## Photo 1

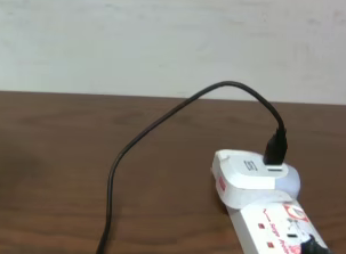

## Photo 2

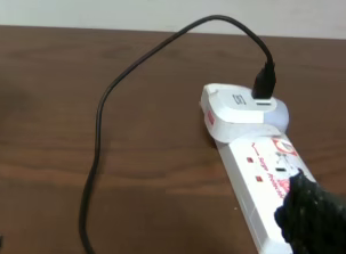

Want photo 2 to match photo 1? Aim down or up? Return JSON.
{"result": "up"}
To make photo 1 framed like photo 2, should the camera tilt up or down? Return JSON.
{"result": "down"}
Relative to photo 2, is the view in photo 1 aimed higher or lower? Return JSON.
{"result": "higher"}
